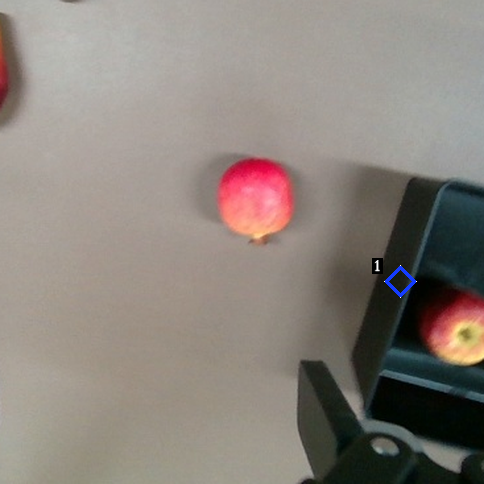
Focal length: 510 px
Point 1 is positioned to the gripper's right.
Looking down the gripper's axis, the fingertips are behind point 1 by 30.3 centimeters.
